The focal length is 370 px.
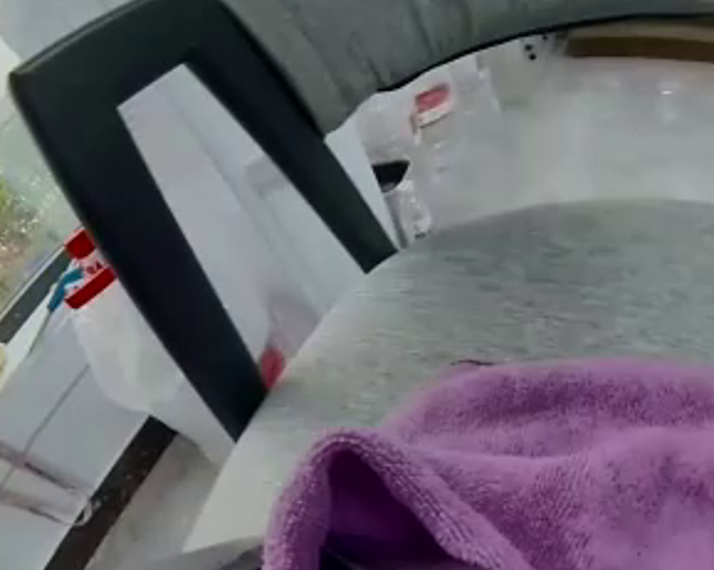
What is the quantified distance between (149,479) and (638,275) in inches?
38.08

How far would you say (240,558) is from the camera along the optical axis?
0.249ft

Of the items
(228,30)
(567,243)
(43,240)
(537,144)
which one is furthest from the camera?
(537,144)

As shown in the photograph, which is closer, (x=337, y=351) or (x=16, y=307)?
(x=337, y=351)

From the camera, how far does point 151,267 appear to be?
15.5 centimetres

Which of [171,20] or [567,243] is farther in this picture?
[567,243]

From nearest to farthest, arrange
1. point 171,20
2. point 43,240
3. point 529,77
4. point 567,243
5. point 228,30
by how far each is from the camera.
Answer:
point 171,20 < point 228,30 < point 567,243 < point 43,240 < point 529,77

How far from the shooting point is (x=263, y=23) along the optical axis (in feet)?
0.60

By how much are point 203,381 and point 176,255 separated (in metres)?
0.07

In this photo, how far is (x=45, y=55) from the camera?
111 mm

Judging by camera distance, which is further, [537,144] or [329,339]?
[537,144]

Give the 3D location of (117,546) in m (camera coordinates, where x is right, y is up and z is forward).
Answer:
(-0.543, -0.582, 0.611)

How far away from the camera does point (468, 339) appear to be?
0.17 meters

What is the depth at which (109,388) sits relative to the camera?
411mm

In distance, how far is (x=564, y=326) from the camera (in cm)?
16.3

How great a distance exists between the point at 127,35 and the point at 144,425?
841 mm

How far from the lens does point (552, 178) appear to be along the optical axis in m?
0.99

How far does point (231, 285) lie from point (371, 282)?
0.32 metres

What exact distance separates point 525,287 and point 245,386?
16.1 cm

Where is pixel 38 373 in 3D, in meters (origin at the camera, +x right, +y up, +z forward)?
(-0.606, -0.148, 0.550)

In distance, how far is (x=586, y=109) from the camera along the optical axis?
1.24 meters

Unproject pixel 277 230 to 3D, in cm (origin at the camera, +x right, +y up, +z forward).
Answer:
(-11.4, 8.1, 54.1)

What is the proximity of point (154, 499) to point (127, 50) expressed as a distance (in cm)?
88.6
